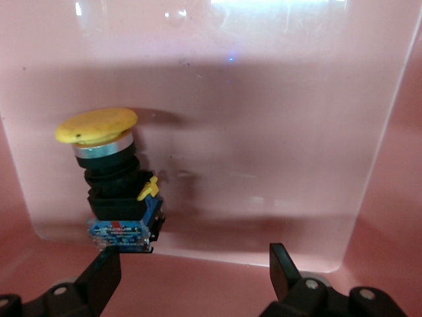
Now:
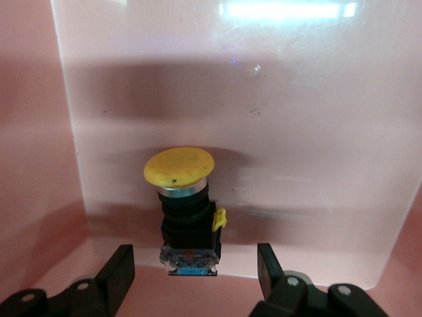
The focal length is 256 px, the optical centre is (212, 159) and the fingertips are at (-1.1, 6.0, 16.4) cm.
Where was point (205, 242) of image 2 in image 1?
[131, 212]
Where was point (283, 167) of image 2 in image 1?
[222, 128]
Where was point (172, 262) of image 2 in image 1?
[101, 237]
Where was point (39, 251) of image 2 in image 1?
out of view
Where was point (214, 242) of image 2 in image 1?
[146, 214]
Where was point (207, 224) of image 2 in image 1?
[134, 193]
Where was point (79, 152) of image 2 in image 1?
[4, 116]
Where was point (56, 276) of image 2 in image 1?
out of view
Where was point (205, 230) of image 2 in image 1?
[130, 198]
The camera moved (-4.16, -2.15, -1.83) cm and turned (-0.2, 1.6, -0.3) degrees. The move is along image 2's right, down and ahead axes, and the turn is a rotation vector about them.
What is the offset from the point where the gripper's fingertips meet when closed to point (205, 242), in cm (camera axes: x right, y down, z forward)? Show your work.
Same point in image 1: (131, 212)
Lens distortion: small
With the camera's turn undone = (131, 212) rotated by (0.2, -1.6, 0.3) degrees = (123, 211)
Shift in x = 123 - 205 = -82 px
Pixels from centre = 123 - 212 = -89 px
Depth = (focal length * move right - pixels from centre * move ahead) / shift = (256 * (-4.16) - (-89) * (-1.83)) / (-82) = (-1064.96 - 162.87) / (-82) = -1227.83 / (-82) = 15.0 cm
Right of the camera = (x - centre x) * depth / focal length = (205 - 212) * 15.0 / 256 = -0.4 cm
Down from the camera = (y - centre y) * depth / focal length = (242 - 159) * 15.0 / 256 = 4.9 cm
Offset = (right, down, depth) - fingertips = (-0.4, 4.9, 15.0) - (-1.1, 6.0, 16.4) = (0.7, -1.1, -1.4) cm
Between the fingers? maybe
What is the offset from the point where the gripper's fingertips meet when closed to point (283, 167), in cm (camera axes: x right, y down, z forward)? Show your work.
Same point in image 1: (222, 128)
Lens distortion: small
With the camera's turn undone = (222, 128) rotated by (0.2, -1.6, 0.3) degrees = (215, 127)
Shift in x = 215 - 283 = -68 px
Pixels from centre = 215 - 212 = 3 px
Depth = (focal length * move right - pixels from centre * move ahead) / shift = (256 * (-4.16) - 3 * (-1.83)) / (-68) = (-1064.96 - (-5.49)) / (-68) = -1059.47 / (-68) = 15.6 cm
Right of the camera = (x - centre x) * depth / focal length = (283 - 212) * 15.6 / 256 = 4.3 cm
Down from the camera = (y - centre y) * depth / focal length = (167 - 159) * 15.6 / 256 = 0.5 cm
Offset = (right, down, depth) - fingertips = (4.3, 0.5, 15.6) - (-1.1, 6.0, 16.4) = (5.4, -5.5, -0.8) cm
Between the fingers? no
